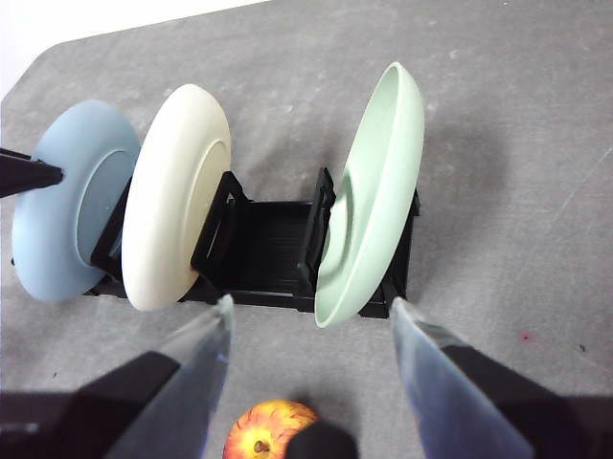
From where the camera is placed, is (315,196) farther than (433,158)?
No

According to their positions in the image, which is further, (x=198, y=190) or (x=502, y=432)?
(x=198, y=190)

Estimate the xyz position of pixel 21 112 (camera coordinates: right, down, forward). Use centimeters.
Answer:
(-54.8, -21.8, 81.0)

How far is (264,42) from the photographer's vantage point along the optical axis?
2.197 feet

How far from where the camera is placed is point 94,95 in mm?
752

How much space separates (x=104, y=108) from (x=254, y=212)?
0.17 metres

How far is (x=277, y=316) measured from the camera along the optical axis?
1.346ft

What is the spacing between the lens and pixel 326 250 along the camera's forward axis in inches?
16.33

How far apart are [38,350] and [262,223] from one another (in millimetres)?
289

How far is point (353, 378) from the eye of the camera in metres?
0.36

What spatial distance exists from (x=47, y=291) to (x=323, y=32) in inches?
19.42

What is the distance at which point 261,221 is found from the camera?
47.4 centimetres

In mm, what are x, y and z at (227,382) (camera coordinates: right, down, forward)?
(-78, 140, 390)

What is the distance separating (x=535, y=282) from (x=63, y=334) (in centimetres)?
48.3

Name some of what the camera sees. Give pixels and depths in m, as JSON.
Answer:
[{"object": "apple", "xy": [263, 431], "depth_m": 0.292}, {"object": "rack", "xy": [269, 259], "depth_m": 0.443}]

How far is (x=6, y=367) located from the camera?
485 mm

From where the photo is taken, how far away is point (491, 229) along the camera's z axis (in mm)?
384

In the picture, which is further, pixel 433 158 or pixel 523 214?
pixel 433 158
